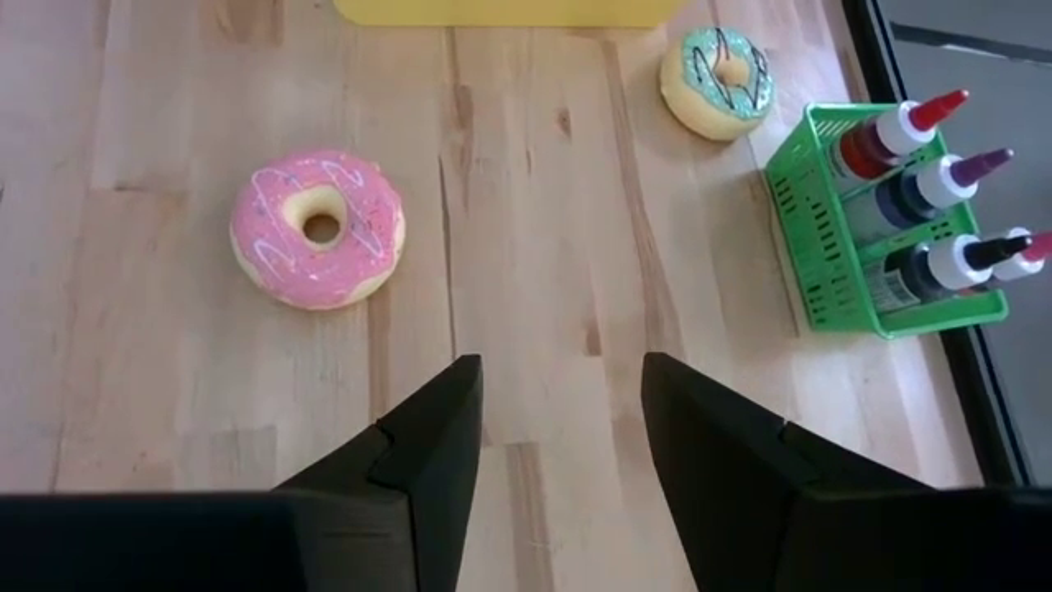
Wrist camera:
depth of the green basket = 331 millimetres
the pink-iced donut grip opening = 80 millimetres
point-to-point distance the pink-iced donut at 316,186–the green basket at 827,257 = 302 millimetres
the pink-iced donut observed depth = 264 millimetres
